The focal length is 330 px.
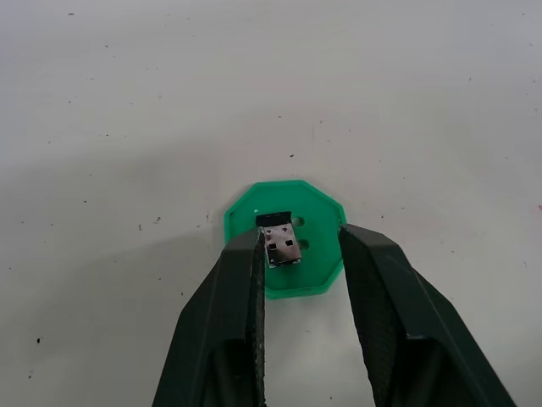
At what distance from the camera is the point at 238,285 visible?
2.68 inches

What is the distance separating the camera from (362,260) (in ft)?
0.262

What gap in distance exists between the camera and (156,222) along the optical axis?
138 millimetres

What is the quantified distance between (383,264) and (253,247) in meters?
0.030

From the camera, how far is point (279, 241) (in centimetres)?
12.5

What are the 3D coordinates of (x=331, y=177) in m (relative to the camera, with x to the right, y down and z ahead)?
(0.028, -0.012, 0.159)

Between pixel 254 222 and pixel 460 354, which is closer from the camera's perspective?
pixel 460 354

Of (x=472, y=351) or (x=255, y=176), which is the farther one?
(x=255, y=176)

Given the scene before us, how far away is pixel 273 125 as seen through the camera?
0.175m

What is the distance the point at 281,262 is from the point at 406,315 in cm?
6.2

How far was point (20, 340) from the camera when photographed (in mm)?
109

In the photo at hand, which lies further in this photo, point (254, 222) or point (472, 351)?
point (254, 222)

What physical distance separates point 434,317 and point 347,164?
0.361 ft

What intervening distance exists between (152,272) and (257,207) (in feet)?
0.157

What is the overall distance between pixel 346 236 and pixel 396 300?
3.0 cm

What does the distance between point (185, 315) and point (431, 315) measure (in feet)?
0.155

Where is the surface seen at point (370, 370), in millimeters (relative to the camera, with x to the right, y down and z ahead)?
(22, 38, 76)

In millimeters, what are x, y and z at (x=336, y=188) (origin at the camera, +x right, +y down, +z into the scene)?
(30, -7, 155)

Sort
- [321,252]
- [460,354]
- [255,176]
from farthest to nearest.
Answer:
[255,176], [321,252], [460,354]

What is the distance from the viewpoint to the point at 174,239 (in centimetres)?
13.4

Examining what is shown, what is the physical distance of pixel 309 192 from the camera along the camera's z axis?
142 millimetres

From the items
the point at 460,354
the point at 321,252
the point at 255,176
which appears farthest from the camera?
the point at 255,176

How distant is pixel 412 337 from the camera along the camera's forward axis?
0.059 meters
